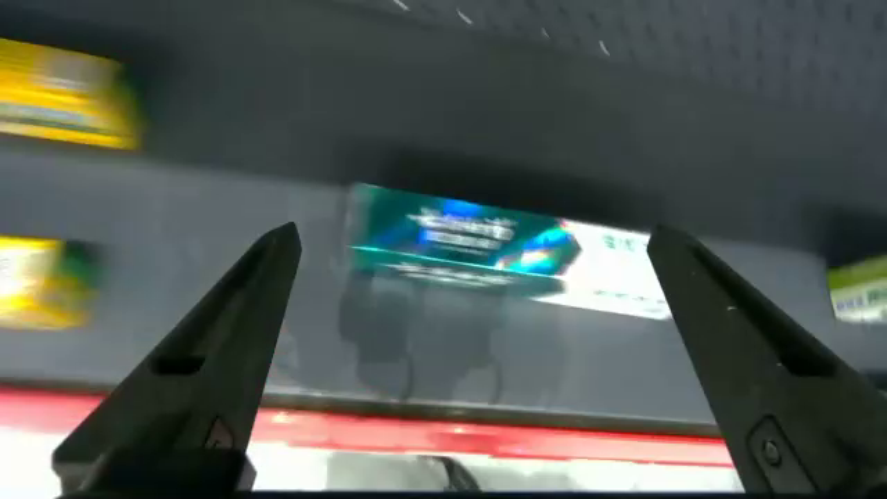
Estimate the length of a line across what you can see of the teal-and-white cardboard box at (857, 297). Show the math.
Physical size ~ 4.3 cm
Opposite edges: (857, 264), (857, 322)
Size in pixels = 322 - 264 = 58 px
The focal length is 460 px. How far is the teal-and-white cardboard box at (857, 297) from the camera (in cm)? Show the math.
Distance from the camera = focal length * physical size / size in pixels = 460 * 4.3 / 58 = 34.1 cm
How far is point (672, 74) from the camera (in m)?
0.401
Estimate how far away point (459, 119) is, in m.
0.344
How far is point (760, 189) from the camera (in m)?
0.379
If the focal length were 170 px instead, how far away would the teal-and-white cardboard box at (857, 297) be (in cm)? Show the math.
Distance from the camera = focal length * physical size / size in pixels = 170 * 4.3 / 58 = 12.6 cm
